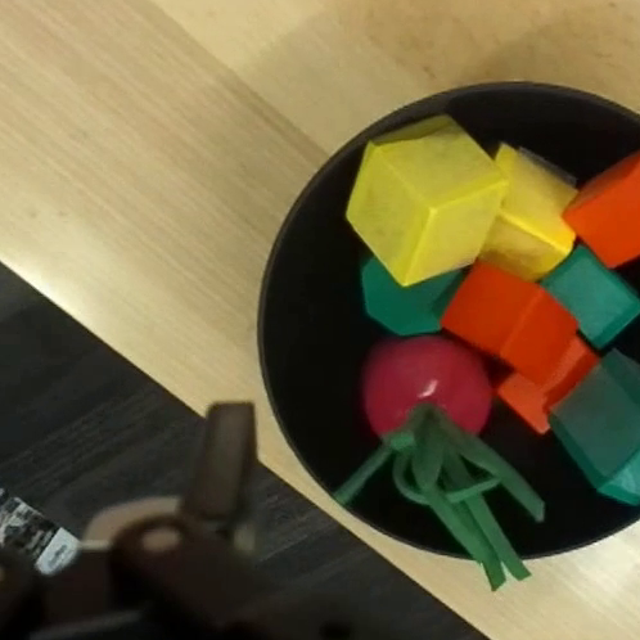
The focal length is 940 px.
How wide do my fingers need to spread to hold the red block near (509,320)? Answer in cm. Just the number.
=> 3.0
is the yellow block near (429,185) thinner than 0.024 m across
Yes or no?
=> No.
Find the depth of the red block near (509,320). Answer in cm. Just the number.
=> 33.8
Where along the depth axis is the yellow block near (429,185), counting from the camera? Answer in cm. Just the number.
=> 31.1
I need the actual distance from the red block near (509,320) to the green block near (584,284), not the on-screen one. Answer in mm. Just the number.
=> 31
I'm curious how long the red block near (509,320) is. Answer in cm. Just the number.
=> 4.5
